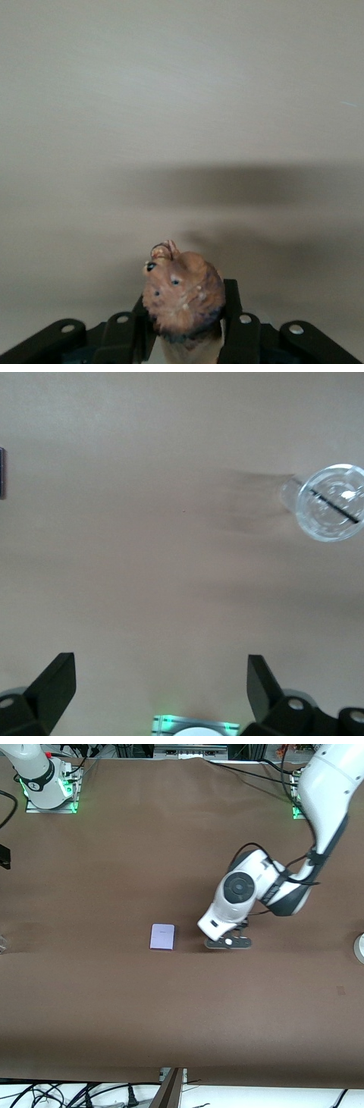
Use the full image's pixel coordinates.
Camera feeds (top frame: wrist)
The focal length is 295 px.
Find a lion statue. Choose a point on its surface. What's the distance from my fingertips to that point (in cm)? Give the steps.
Where the fingertips would meet: pixel (191, 296), depth ≈ 16.4 cm
Lion statue: pixel (183, 295), depth ≈ 11.1 cm
Forward = object depth - fingertip depth = 11.1 - 16.4 = -5.3 cm
Right of the fingertips ≈ 0.0 cm
Down from the fingertips ≈ -2.1 cm
Distance = sqrt(forward^2 + right^2 + down^2) = sqrt((-5.3)^2 + 0.0^2 + (-2.1)^2) = 5.7 cm
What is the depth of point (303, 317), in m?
0.225
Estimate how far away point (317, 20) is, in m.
0.188
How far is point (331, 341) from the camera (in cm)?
10.2
